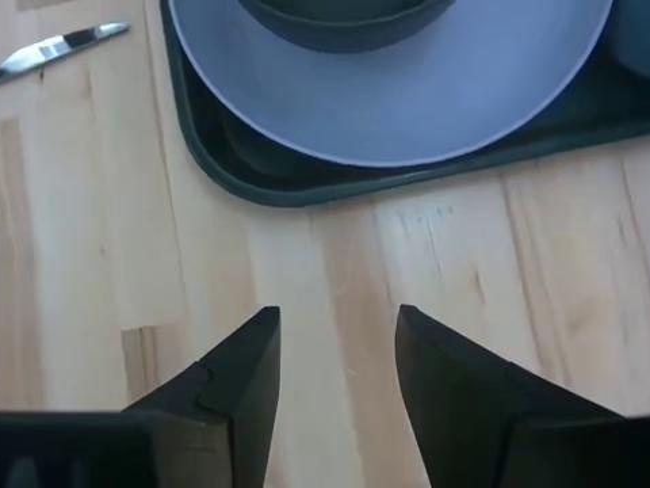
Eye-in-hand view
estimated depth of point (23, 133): 0.28 metres
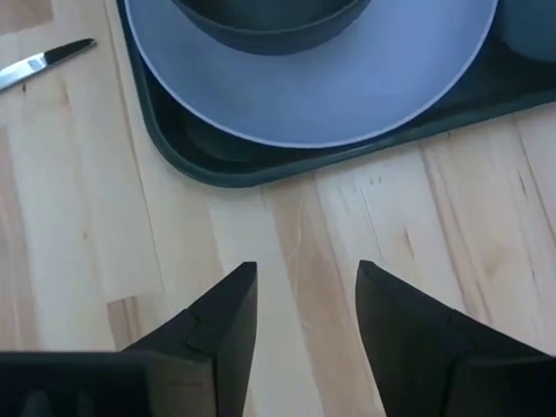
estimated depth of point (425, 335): 0.07 metres
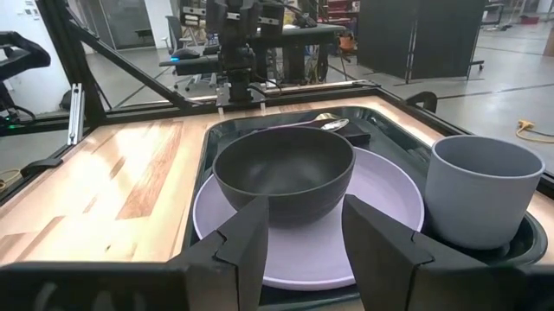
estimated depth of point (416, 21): 3.28 metres
